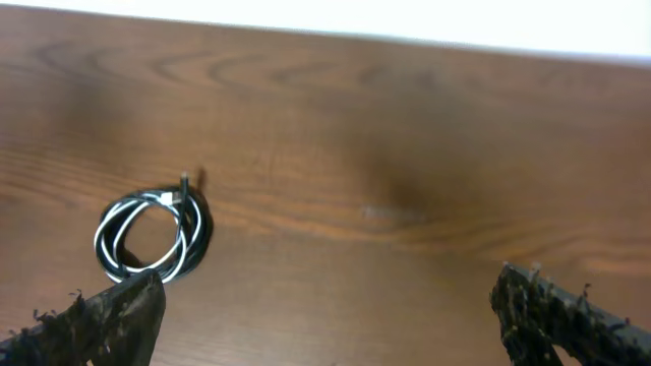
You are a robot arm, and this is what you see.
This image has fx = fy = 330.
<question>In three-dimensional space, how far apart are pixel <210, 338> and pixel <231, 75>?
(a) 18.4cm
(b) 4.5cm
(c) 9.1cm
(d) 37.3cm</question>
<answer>d</answer>
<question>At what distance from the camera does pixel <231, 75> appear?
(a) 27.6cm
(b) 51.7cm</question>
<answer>b</answer>
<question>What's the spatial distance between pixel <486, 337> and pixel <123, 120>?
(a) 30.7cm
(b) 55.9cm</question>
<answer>b</answer>
